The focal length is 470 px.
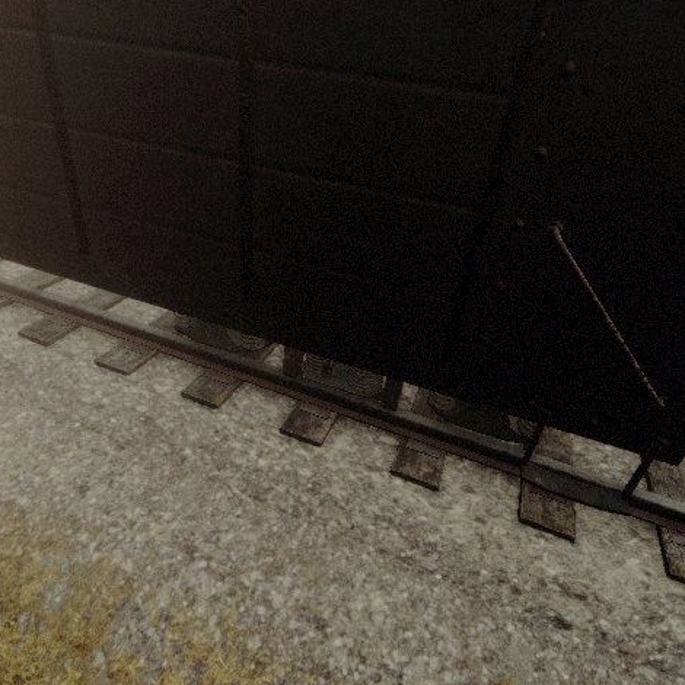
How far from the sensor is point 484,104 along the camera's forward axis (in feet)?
6.67

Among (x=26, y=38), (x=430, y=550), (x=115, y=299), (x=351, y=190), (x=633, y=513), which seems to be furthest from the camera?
(x=115, y=299)

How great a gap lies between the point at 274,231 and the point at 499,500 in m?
2.67

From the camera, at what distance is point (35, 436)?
3889mm

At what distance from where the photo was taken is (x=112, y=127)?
2.73 meters

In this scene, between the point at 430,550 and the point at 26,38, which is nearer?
the point at 26,38

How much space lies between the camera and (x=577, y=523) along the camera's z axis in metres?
3.61

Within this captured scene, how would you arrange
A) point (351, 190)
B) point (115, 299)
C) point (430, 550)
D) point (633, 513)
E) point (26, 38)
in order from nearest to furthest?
point (351, 190)
point (26, 38)
point (430, 550)
point (633, 513)
point (115, 299)

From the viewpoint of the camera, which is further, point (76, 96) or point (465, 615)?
point (465, 615)

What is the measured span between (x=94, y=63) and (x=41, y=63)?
14.3 inches

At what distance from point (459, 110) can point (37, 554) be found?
3769mm

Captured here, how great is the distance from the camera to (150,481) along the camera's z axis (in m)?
3.67

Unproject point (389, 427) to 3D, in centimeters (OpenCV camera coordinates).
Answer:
(40, 73, 411)

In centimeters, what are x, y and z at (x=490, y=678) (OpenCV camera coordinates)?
(85, 194, 285)

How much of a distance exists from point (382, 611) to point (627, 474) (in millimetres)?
2463

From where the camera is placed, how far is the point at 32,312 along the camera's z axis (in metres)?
5.08

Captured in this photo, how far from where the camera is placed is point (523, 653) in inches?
117

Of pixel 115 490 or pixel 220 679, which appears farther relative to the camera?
pixel 115 490

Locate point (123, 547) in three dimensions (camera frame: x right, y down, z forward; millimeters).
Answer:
(-1500, 1385, 3227)

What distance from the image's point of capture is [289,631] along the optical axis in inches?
115

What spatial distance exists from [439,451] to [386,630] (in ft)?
4.66

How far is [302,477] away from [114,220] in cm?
234

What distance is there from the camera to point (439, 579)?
3298 millimetres
